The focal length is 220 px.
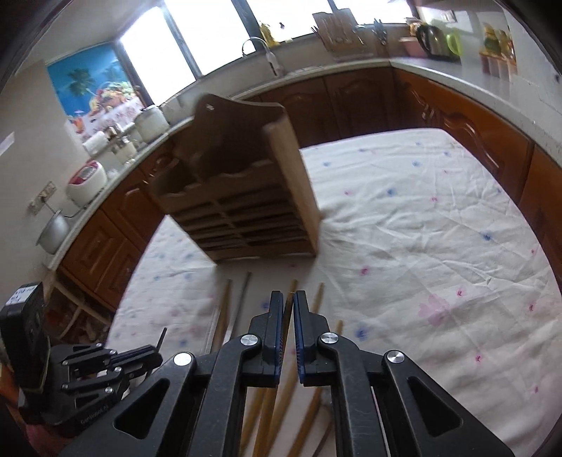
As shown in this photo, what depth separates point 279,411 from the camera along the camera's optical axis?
0.439 ft

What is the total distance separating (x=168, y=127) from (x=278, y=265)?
74.00 inches

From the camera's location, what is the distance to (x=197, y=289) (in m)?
0.26

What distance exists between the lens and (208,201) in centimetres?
19.2

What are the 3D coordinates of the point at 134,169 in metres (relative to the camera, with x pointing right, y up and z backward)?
(-0.876, 0.410, -0.981)

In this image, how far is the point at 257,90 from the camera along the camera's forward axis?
36.88 inches

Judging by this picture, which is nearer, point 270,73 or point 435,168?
point 435,168

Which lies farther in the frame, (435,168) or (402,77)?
(402,77)

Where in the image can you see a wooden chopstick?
(289, 309)

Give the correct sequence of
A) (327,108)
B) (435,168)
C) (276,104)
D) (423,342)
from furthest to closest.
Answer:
(327,108) → (435,168) → (276,104) → (423,342)

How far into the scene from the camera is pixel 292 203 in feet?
0.59

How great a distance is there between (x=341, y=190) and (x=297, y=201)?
124 mm

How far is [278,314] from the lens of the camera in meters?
0.10

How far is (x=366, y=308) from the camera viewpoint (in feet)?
0.56

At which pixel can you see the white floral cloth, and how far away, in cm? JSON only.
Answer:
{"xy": [422, 229], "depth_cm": 19.7}

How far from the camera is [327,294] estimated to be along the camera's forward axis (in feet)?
0.63

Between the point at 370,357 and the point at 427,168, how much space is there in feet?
0.96

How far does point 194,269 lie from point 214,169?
15.9 centimetres

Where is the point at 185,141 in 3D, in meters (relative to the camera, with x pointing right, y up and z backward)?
(-0.114, 0.113, -0.209)
